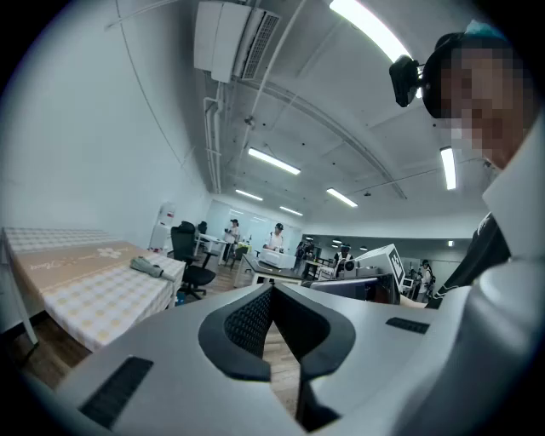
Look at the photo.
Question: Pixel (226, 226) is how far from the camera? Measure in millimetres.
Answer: 5086

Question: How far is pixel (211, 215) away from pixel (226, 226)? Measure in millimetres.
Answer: 778

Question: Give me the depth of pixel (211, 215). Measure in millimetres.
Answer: 4971

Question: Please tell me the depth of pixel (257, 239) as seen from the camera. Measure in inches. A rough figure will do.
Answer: 208

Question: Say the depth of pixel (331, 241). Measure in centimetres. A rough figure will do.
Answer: 523

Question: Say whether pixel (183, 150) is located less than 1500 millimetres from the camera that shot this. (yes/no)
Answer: No

